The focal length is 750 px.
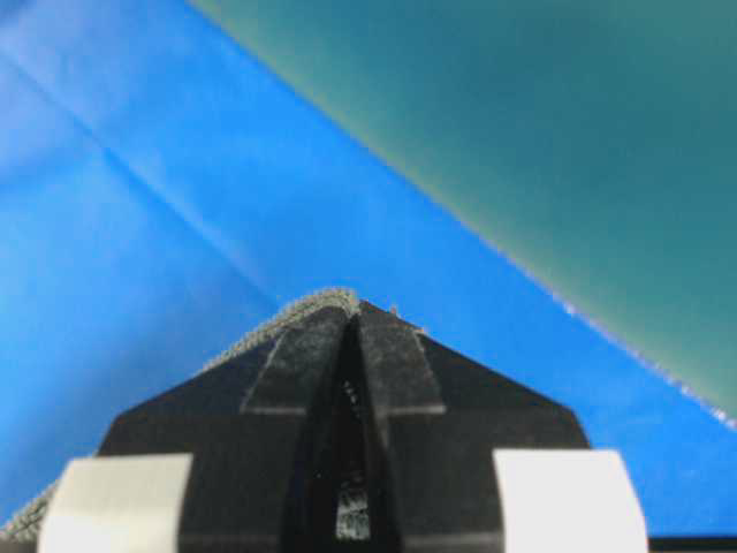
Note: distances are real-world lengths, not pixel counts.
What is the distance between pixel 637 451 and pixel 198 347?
0.263 meters

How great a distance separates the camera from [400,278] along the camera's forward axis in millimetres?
476

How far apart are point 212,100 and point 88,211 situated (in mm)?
122

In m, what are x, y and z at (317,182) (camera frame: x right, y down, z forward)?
(-0.032, -0.072, 0.514)

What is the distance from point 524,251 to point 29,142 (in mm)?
359

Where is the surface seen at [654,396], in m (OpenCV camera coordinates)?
(0.169, 0.064, 0.434)

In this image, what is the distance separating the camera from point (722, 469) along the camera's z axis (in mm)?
411

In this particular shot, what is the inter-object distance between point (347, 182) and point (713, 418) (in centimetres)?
27.1

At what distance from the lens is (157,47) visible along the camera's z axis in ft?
1.886

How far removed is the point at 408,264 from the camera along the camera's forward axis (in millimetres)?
481

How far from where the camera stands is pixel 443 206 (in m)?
0.506

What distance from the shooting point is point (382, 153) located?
0.528 meters

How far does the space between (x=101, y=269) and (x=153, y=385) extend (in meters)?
0.093

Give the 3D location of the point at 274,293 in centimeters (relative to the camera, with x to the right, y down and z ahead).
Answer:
(-5.6, 0.4, 47.4)

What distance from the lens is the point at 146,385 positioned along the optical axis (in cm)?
45.1

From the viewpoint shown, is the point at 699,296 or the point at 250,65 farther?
the point at 250,65

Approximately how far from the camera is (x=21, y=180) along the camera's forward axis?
52.3 centimetres

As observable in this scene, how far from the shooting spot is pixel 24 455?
1.426 feet

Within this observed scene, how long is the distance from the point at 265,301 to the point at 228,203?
81 mm
